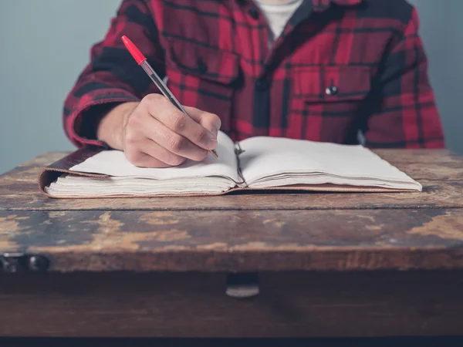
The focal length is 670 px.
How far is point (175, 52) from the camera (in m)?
0.872
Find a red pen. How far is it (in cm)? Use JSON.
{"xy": [154, 76], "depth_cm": 56.5}
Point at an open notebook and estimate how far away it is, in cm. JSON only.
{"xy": [228, 172], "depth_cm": 54.1}
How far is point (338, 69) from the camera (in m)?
0.878
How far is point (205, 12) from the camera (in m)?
0.881
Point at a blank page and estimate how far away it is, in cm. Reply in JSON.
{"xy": [312, 160], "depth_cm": 56.8}
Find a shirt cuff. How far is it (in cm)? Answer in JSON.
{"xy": [92, 118], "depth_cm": 70.4}
